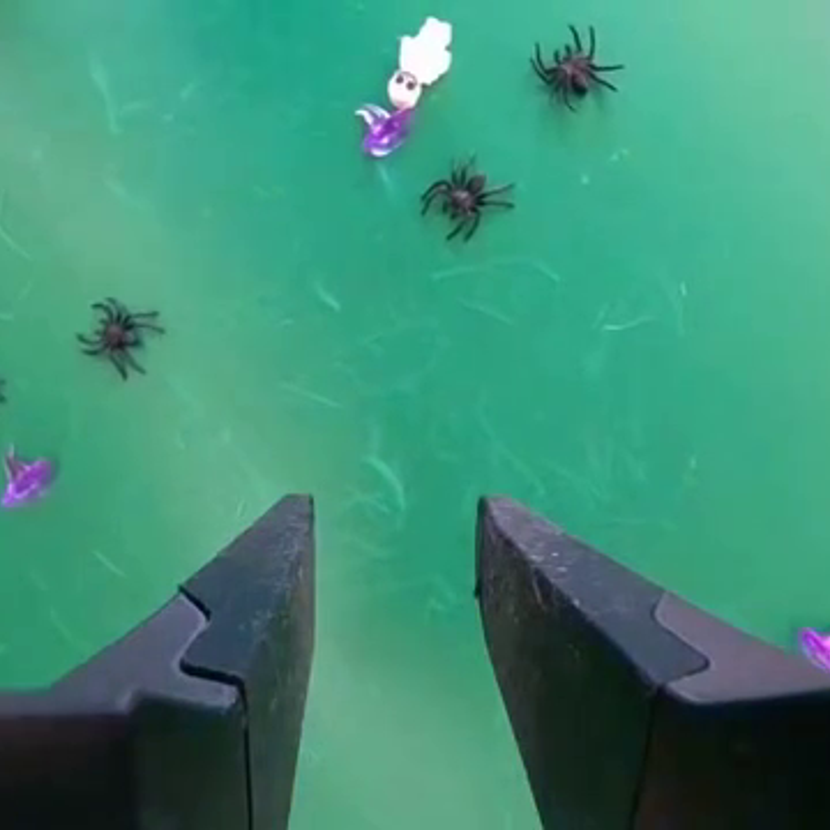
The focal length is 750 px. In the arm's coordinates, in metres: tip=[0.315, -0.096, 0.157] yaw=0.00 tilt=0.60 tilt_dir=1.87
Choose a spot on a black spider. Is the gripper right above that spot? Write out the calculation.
Black spider: pixel (462, 192)
Going straight down, the gripper lands at: (460, 556)
Offset right in the picture ≈ 0.005 m
Offset up in the picture ≈ 0.135 m
Picture right, in the arm's axes = (cos(yaw), sin(yaw)) = (cos(0.00), sin(0.00)) = (1.000, 0.000)
Picture up, in the arm's axes = (-sin(yaw), cos(yaw)) = (0.000, 1.000)
Move = offset right × picture right + offset up × picture up = 0.005 × (1.000, 0.000) + 0.135 × (0.000, 1.000) = (0.005, 0.135) m
New position = tip + move = (0.315, -0.096) + (0.005, 0.135) = (0.320, 0.039) m
Distance to move = √(0.005² + 0.135²) = 0.135 m
Lined up (within 0.02 m)? 0.135 ≥ 0.02, so no
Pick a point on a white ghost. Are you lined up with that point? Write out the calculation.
White ghost: pixel (425, 56)
Going straight down, the gripper lands at: (460, 556)
Offset right in the picture ≈ -0.006 m
Offset up in the picture ≈ 0.188 m
Picture right, in the arm's axes = (cos(yaw), sin(yaw)) = (cos(0.00), sin(0.00)) = (1.000, 0.000)
Picture up, in the arm's axes = (-sin(yaw), cos(yaw)) = (0.000, 1.000)
Move = offset right × picture right + offset up × picture up = -0.006 × (1.000, 0.000) + 0.188 × (0.000, 1.000) = (-0.006, 0.188) m
New position = tip + move = (0.315, -0.096) + (-0.006, 0.188) = (0.309, 0.092) m
Distance to move = √((-0.006)² + 0.188²) = 0.188 m
Lined up (within 0.02 m)? 0.188 ≥ 0.02, so no
